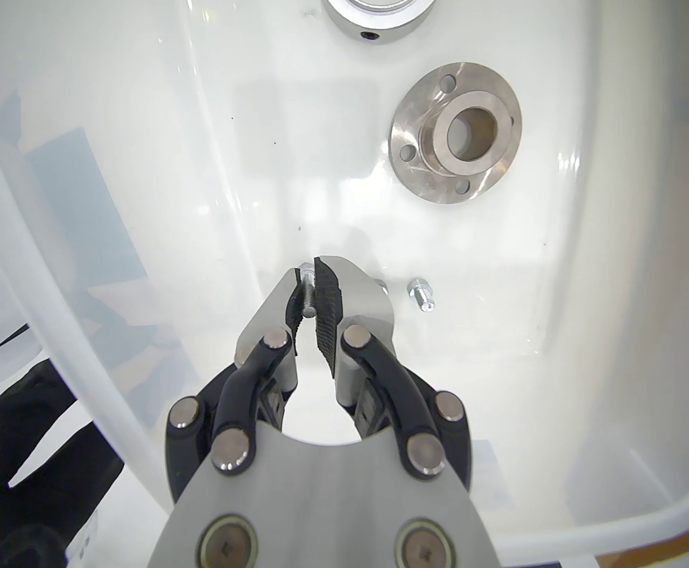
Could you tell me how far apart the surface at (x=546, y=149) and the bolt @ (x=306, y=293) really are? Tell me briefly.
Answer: The 3D distance between the surface at (x=546, y=149) and the bolt @ (x=306, y=293) comes to 13.1 cm.
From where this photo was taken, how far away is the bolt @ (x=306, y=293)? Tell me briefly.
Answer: The bolt @ (x=306, y=293) sits 12.4 cm from the camera.
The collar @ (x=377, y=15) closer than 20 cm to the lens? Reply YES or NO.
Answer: YES
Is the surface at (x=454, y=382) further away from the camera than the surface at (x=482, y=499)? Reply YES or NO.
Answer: NO
